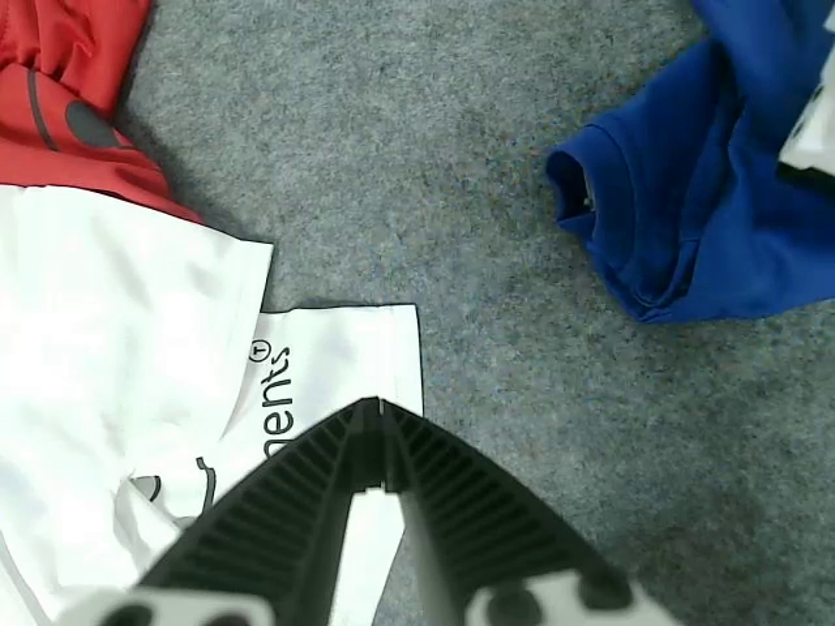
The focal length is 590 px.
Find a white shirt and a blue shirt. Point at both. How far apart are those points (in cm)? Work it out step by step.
White shirt: at (119, 354), depth ≈ 25.9 cm
Blue shirt: at (692, 222), depth ≈ 24.4 cm
Gap in the image plane ≈ 25.0 cm
Depth gap = 25.9 - 24.4 = 1.5 cm
Straight-line distance = √(gap in the image plane² + depth gap²) = √(25.0² + 1.5²) = 25.0 cm
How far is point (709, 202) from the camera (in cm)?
24.5
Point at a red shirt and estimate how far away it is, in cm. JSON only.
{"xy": [65, 78], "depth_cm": 30.0}
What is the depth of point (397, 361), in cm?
27.5
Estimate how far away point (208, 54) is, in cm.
30.8
